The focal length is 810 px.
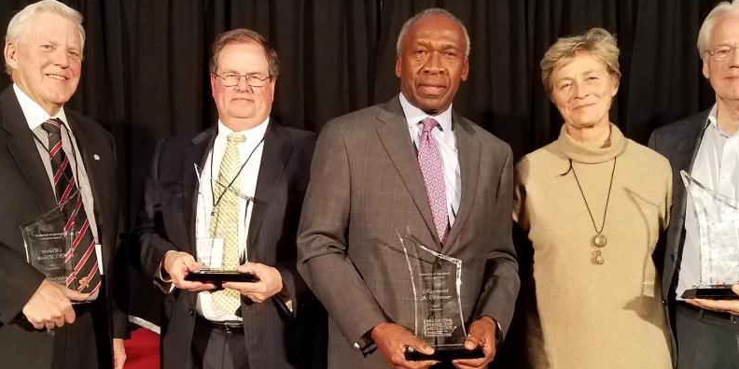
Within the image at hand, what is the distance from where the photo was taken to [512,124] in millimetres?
3590

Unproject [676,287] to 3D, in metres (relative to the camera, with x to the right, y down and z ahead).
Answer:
(1.00, 0.33, 2.61)

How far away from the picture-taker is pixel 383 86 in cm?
354

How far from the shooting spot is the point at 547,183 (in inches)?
105

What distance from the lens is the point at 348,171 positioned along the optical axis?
2374 mm

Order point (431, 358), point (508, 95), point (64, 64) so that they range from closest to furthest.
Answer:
point (431, 358)
point (64, 64)
point (508, 95)

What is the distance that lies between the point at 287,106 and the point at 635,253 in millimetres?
1715

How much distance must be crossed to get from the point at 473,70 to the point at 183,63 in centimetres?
128

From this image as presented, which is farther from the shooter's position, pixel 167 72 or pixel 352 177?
pixel 167 72

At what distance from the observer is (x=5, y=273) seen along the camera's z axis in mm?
2237

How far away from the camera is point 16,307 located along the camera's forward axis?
88.0 inches

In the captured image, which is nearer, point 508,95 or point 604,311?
point 604,311

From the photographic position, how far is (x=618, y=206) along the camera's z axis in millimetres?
2555

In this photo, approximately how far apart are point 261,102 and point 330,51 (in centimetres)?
86

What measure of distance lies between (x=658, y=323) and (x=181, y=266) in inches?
58.4

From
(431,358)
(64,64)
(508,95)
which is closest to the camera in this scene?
(431,358)

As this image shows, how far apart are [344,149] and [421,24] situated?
53cm

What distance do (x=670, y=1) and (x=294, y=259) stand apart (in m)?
2.05

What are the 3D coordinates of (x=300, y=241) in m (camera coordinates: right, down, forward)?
(-0.20, 0.17, 2.36)

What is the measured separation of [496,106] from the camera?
3579 mm

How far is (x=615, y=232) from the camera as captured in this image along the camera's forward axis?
8.32 ft

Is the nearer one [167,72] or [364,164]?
[364,164]

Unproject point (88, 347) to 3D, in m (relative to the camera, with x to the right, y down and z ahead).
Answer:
(-0.87, 0.50, 2.52)
